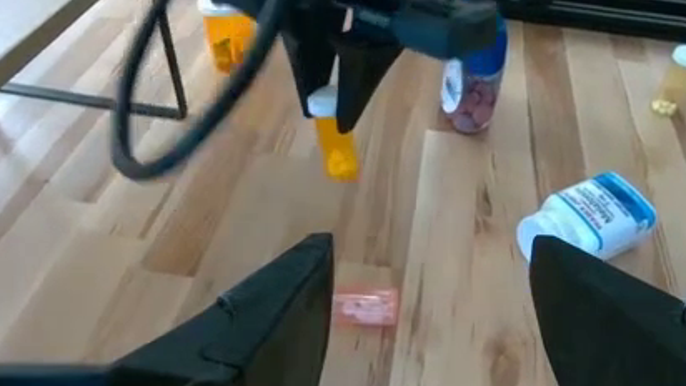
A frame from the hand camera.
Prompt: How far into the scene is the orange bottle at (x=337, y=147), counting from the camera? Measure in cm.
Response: approx. 36.2cm

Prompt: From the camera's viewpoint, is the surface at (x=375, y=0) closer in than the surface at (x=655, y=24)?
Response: yes

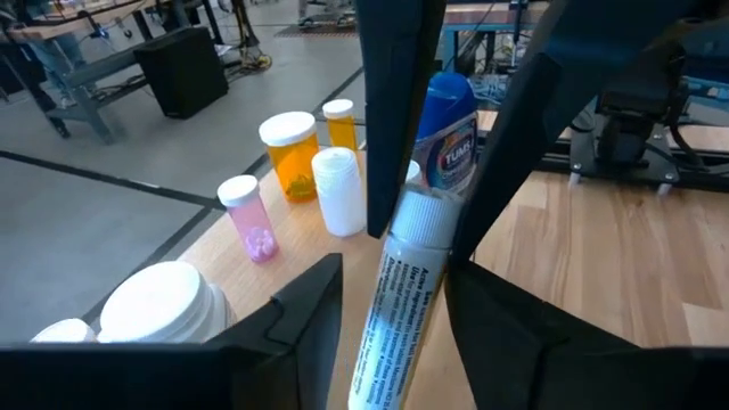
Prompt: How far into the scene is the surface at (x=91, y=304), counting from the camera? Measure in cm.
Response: approx. 153.6cm

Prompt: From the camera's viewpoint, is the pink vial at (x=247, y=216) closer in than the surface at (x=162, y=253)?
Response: yes

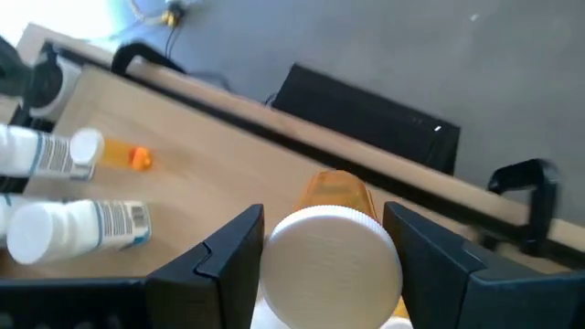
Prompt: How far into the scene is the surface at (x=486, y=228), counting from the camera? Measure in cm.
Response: approx. 31.7cm

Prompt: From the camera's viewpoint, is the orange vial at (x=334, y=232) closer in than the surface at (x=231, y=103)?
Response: yes

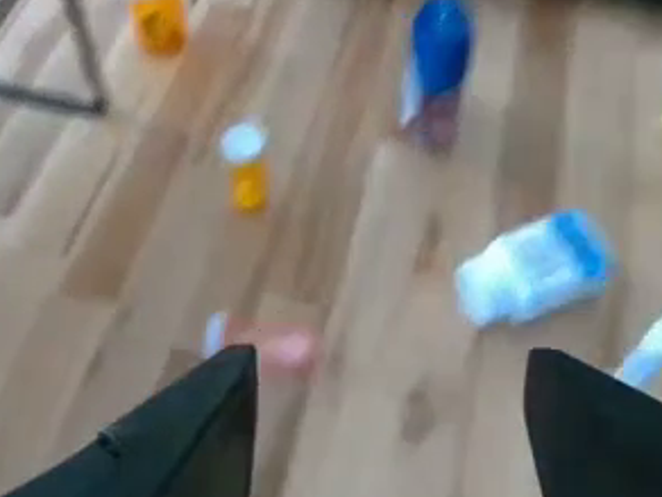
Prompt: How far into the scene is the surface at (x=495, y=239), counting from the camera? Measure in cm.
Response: approx. 49.6cm

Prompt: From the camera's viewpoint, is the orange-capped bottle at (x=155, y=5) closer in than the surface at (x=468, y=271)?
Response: no

